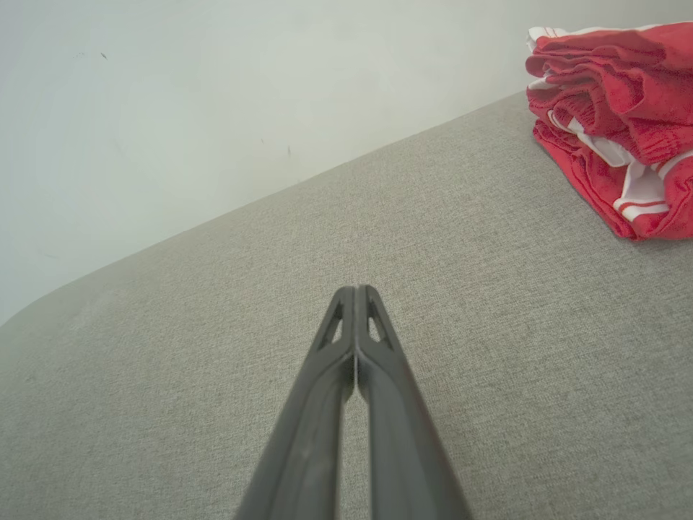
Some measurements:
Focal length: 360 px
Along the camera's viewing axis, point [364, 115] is 61.0 cm out.
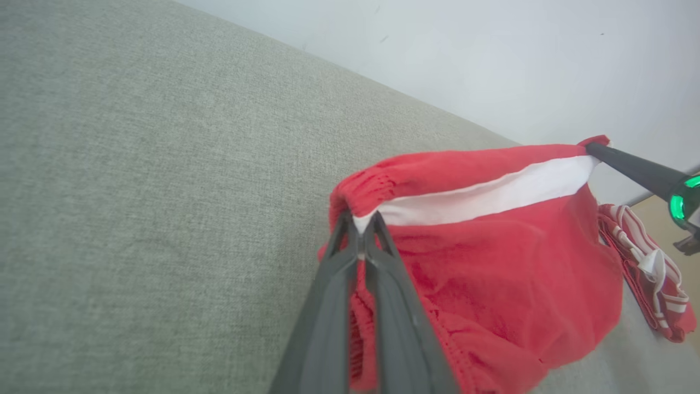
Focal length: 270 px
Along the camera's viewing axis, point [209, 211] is 13.1 cm out.
